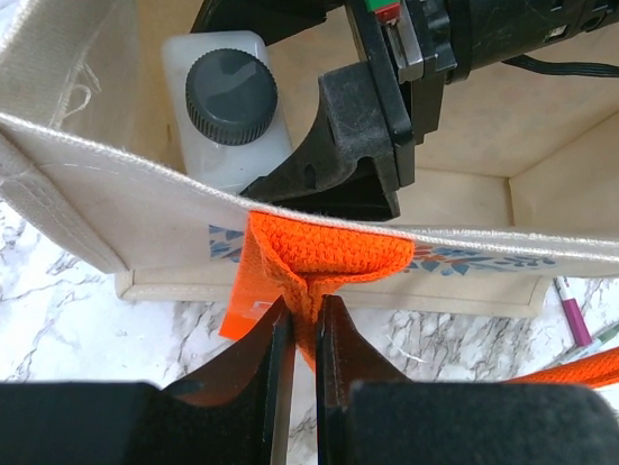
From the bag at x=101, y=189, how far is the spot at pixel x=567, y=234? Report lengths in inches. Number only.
12.1
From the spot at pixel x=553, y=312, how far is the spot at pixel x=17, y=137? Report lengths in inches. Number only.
16.3
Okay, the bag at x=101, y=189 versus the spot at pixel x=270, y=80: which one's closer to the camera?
bag at x=101, y=189
